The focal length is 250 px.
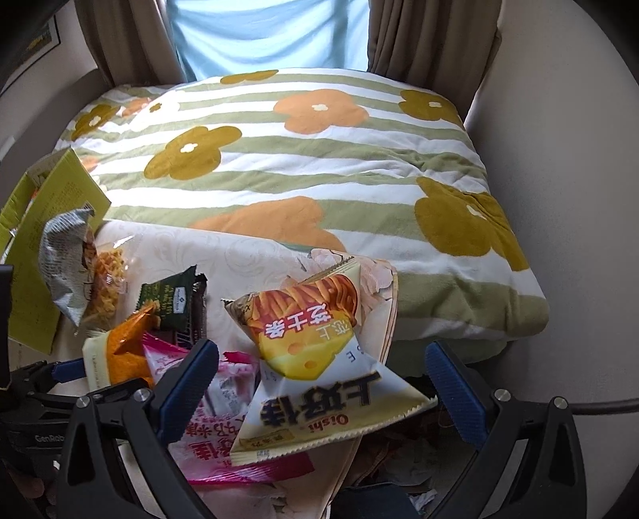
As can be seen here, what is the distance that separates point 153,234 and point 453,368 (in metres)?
0.290

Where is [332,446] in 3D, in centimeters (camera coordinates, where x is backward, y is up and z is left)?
(-14.4, -12.5, -0.9)

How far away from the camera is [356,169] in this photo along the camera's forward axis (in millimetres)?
501

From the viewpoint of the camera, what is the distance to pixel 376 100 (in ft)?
2.086

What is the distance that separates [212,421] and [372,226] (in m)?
0.336

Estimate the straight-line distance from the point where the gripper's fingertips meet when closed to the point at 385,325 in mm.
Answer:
65

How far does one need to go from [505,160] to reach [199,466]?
984 millimetres

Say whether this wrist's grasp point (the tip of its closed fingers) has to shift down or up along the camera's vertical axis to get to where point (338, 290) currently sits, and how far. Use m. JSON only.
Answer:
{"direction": "up", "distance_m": 0.026}

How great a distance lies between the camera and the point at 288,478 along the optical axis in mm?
129

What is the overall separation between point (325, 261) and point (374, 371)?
12.0 cm

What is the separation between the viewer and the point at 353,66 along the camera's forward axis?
2.908 feet

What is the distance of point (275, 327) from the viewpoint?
12.0 cm

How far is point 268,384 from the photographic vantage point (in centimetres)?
10.7

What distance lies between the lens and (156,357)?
0.419ft

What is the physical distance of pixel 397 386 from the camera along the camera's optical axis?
0.351ft

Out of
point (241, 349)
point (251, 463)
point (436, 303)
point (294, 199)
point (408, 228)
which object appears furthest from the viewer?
point (294, 199)

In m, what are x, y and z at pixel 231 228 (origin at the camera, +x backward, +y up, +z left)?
(-0.384, 0.073, 0.145)

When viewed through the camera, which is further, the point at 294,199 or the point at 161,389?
the point at 294,199

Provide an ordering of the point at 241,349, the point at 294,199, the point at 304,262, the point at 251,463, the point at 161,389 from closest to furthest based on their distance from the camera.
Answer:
the point at 161,389 → the point at 251,463 → the point at 241,349 → the point at 304,262 → the point at 294,199

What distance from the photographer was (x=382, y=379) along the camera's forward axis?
10.5 centimetres

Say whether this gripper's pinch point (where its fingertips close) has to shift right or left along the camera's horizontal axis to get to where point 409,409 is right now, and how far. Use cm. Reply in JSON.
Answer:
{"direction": "right", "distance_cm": 4.6}

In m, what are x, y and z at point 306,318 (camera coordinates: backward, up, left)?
(-0.120, -0.023, 0.006)

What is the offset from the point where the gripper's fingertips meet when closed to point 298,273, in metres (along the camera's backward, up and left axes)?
(-0.075, 0.035, 0.019)

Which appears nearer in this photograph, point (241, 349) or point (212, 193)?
point (241, 349)

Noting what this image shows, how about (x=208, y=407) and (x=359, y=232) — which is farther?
(x=359, y=232)

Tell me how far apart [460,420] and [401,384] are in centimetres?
4.2

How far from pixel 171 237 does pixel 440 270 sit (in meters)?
0.360
